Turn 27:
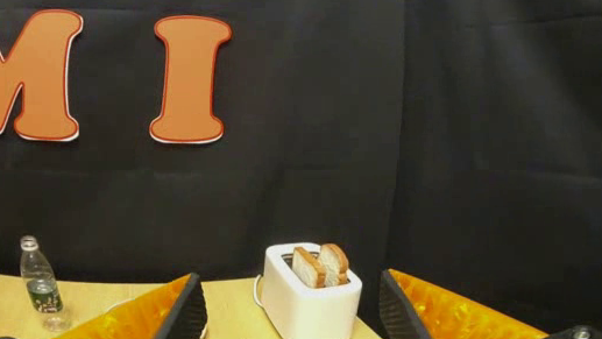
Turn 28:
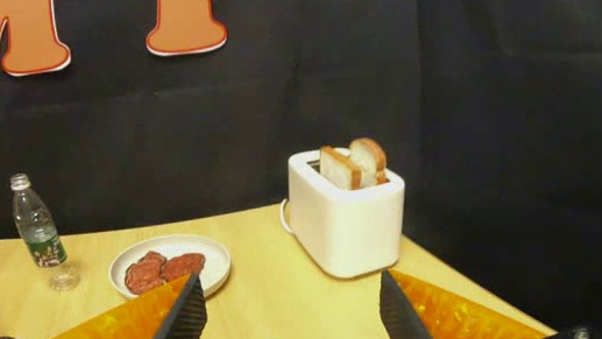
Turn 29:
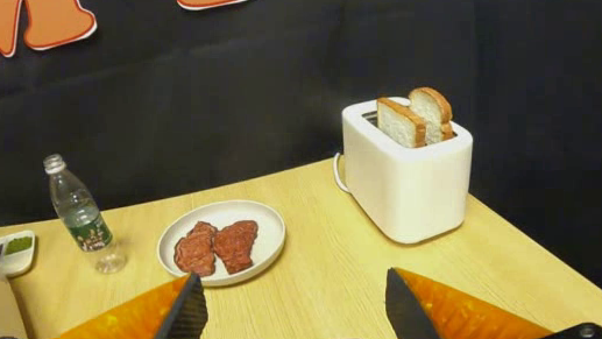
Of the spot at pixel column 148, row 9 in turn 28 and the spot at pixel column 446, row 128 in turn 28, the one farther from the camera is the spot at pixel column 446, row 128 in turn 28.
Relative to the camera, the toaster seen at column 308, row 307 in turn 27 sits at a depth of 22 inches.
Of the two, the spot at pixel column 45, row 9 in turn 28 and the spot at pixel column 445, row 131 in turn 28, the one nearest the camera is the spot at pixel column 45, row 9 in turn 28.
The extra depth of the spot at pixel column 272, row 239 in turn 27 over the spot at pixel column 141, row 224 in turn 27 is 5 inches.
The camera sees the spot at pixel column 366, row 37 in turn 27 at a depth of 34 inches.
